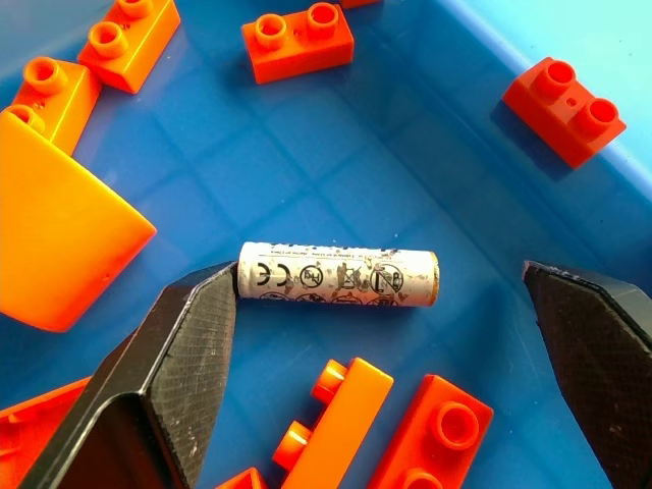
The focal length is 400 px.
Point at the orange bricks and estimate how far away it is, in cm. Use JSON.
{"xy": [297, 40], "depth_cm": 12.5}
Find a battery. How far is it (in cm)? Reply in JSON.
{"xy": [338, 276], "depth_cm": 9.7}
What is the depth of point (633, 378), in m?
0.065
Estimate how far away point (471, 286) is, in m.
0.111
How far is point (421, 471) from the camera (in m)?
0.087
